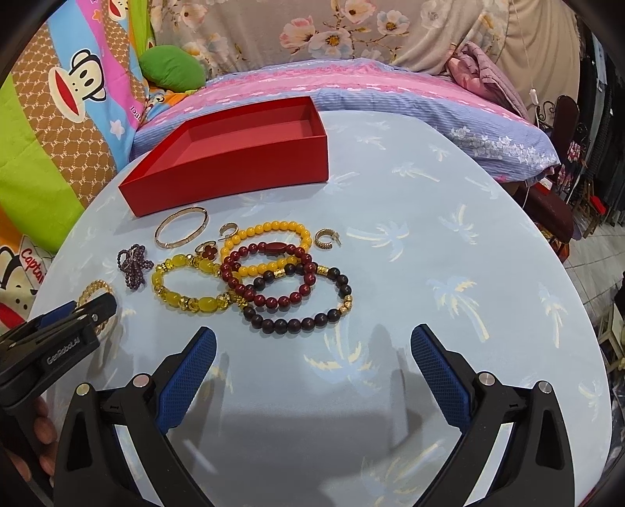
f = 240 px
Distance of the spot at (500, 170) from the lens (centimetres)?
45.2 cm.
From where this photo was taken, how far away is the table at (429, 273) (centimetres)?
15.9 cm.
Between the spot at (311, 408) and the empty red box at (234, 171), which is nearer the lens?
The spot at (311, 408).
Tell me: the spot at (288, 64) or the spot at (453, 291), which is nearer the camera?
The spot at (453, 291).
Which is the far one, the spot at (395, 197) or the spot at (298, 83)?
The spot at (298, 83).
